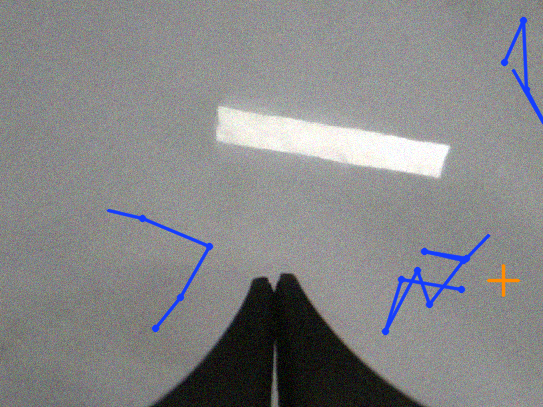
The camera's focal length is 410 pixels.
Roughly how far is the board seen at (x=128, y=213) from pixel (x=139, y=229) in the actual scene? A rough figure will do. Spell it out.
One centimetre.

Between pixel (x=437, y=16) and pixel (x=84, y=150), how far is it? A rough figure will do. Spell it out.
Twenty-one centimetres.

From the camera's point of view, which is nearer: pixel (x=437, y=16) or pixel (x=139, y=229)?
Pixel (x=139, y=229).

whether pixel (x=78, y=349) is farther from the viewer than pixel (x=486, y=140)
No.

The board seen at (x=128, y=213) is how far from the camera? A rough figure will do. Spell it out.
Twenty-one centimetres.

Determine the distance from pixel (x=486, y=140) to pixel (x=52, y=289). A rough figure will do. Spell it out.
Twenty-three centimetres.

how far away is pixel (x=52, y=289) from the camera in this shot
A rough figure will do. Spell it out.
Nineteen centimetres.

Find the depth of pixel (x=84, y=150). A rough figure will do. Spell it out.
Twenty-two centimetres.

